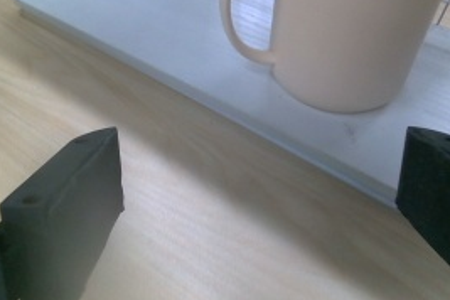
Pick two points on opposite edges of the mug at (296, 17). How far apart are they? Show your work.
Actual size ≈ 10.0 cm
Opposite edges: (221, 17), (432, 17)
Apparent size = 432 − 221 = 211 px
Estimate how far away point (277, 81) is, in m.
0.232
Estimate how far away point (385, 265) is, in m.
0.172
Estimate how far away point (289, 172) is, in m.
0.206
